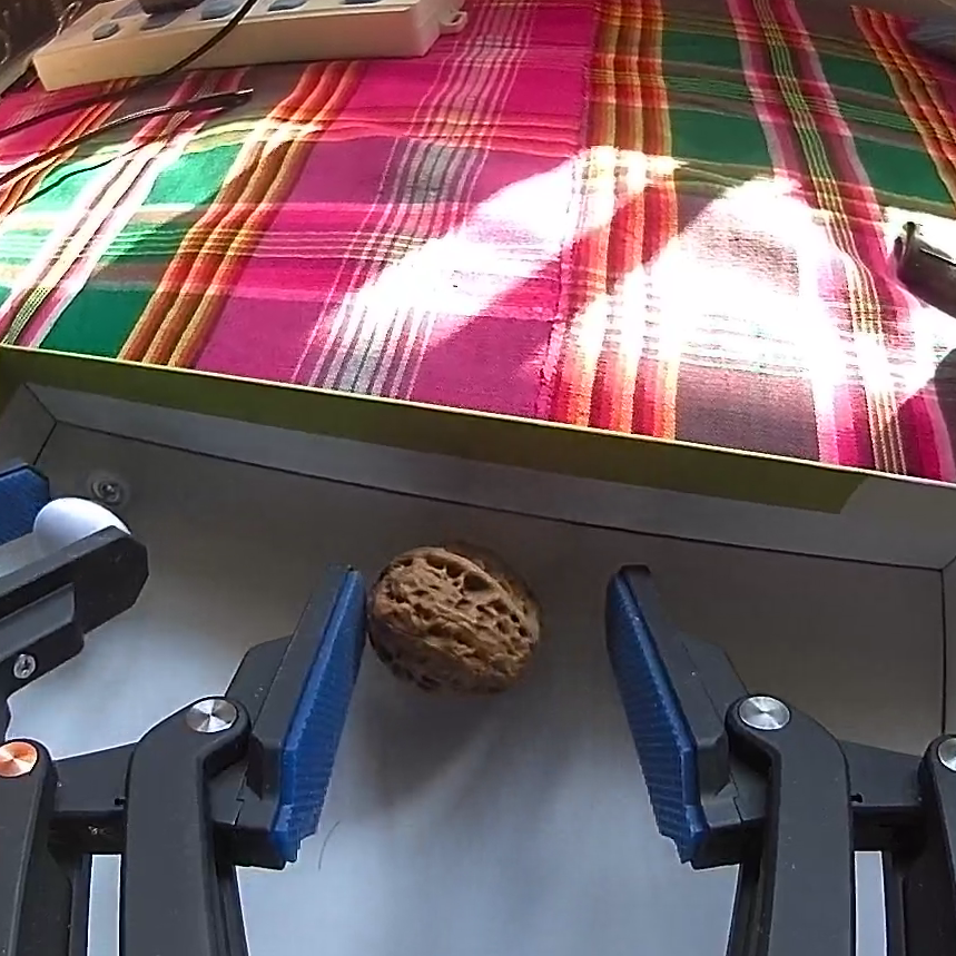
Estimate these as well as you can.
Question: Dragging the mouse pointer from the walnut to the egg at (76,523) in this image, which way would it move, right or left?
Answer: left

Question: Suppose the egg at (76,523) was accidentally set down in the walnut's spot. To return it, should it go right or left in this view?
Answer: left

